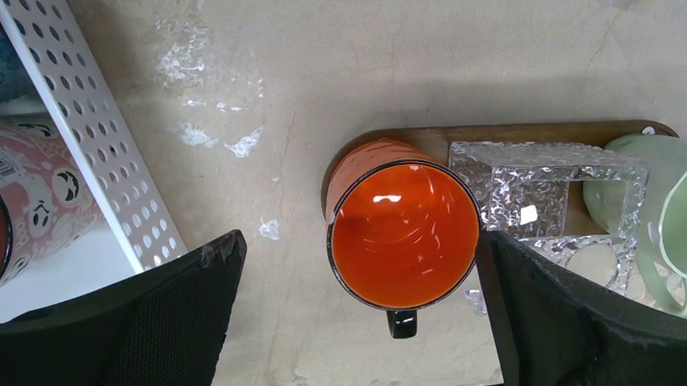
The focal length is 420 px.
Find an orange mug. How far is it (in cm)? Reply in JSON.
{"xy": [403, 219], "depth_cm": 30.9}
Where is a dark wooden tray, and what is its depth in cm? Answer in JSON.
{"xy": [593, 132], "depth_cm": 32.8}
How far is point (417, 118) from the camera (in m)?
0.330
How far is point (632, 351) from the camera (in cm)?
6.4
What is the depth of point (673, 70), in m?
0.357
